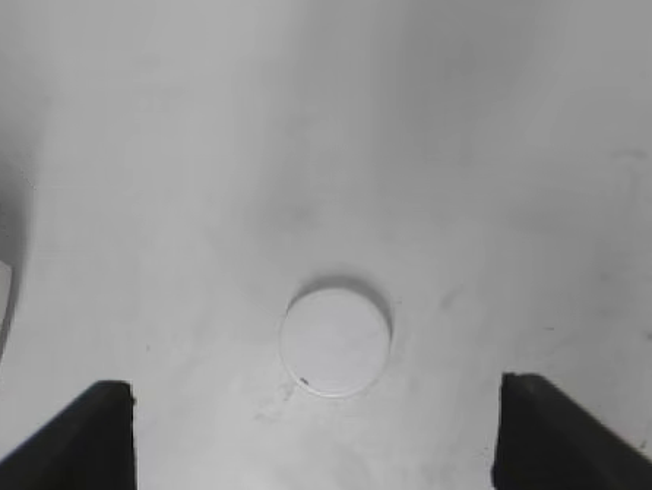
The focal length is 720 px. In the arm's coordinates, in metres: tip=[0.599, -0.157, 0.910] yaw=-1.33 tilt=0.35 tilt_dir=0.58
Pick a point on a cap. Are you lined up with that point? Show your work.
Cap: at (336, 343)
Going straight down, the gripper lands at: (353, 316)
Gap right in the image ~ -0.005 m
Gap up in the image ~ -0.009 m
Image right, in the arm's axes = (cos(yaw), sin(yaw)) = (cos(-1.33), sin(-1.33)) = (0.238, -0.971)
Image up, in the arm's axes = (-sin(yaw), cos(yaw)) = (0.971, 0.238)
Move = gap right * image right + gap up * image up = -0.005 * (0.238, -0.971) + (-0.009) * (0.971, 0.238) = (-0.010, 0.003) m
Goal = tip + move = (0.599, -0.157) + (-0.010, 0.003) = (0.589, -0.154) m
Distance to move = sqrt((-0.010)**2 + 0.003**2) = 0.010 m
Lined up (within 0.02 m)? 0.010 < 0.02, so yes
